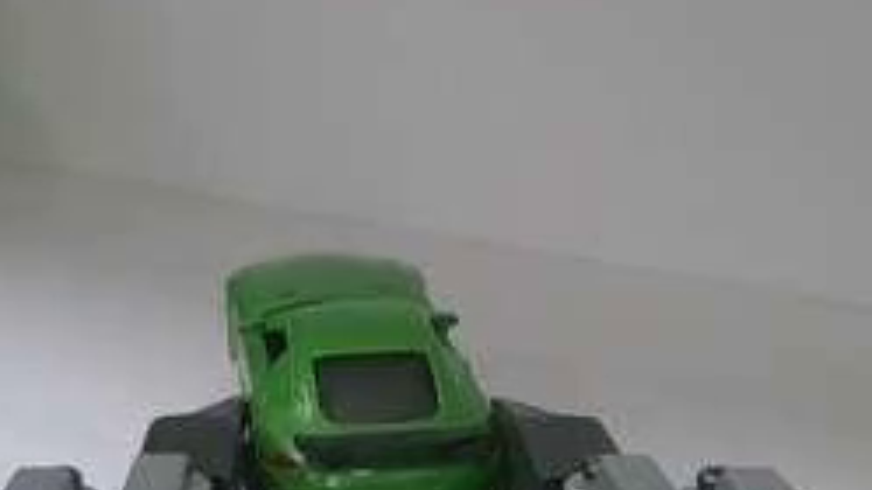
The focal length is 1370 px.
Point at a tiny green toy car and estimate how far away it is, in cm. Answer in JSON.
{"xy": [365, 404], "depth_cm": 21.4}
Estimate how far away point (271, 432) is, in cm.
20.9
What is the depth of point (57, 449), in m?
0.249
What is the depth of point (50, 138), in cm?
47.1
